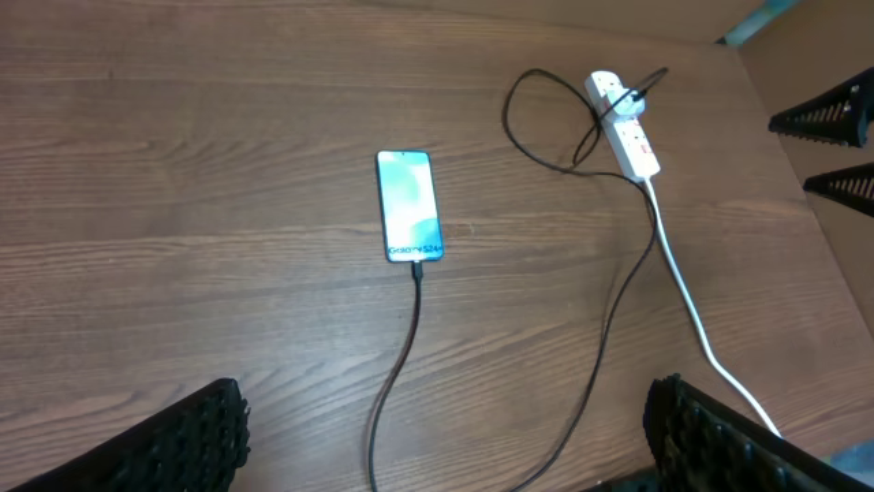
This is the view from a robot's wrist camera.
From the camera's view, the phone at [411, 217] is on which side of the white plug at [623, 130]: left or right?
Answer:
left
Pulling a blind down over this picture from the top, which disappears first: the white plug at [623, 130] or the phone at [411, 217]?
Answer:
the white plug
